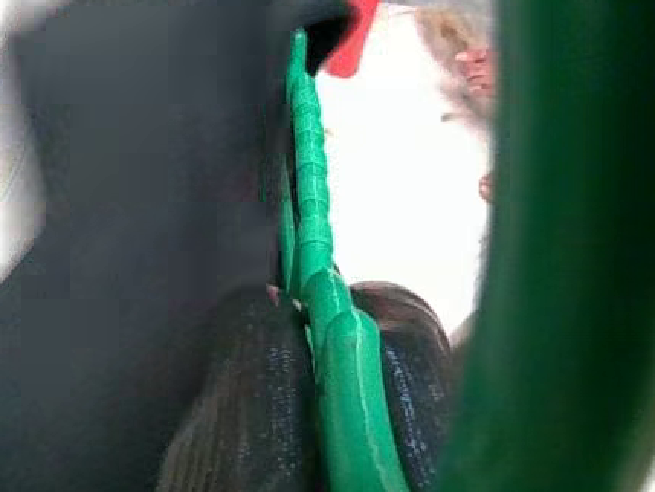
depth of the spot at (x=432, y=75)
1122 mm from the camera.
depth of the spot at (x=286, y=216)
104 mm from the camera.
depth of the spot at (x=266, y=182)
109 mm from the camera.
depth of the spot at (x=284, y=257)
100 mm from the camera.
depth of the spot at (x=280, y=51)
126 mm from the camera.
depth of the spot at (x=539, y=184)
42 mm from the camera.
